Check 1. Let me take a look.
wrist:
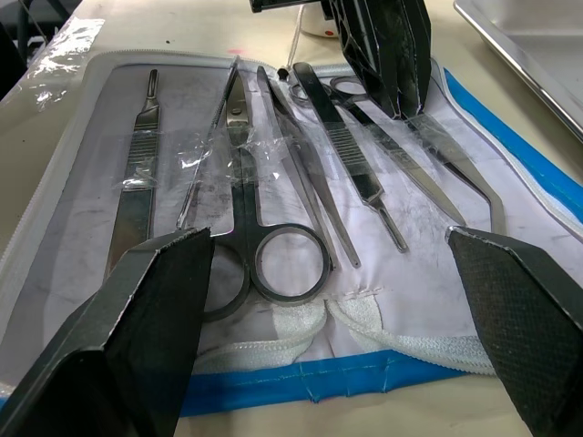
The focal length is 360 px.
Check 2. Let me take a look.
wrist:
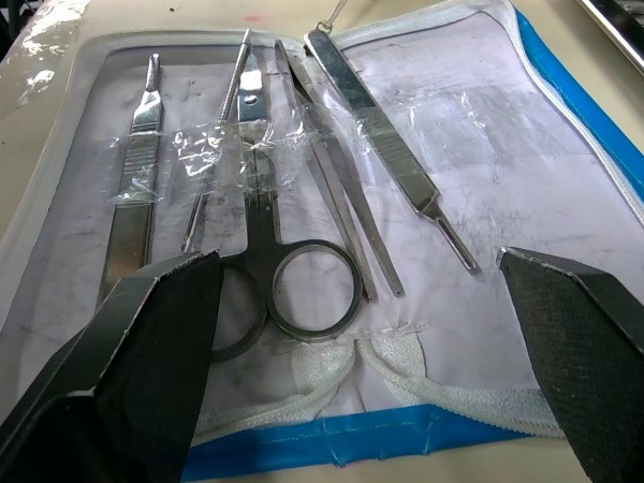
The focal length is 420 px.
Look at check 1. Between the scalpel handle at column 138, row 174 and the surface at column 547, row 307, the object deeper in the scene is the scalpel handle at column 138, row 174.
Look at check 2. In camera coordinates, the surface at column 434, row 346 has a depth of 9.2 cm.
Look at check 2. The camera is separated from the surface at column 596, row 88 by 14.5 cm.
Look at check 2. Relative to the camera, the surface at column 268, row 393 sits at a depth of 8.9 cm.
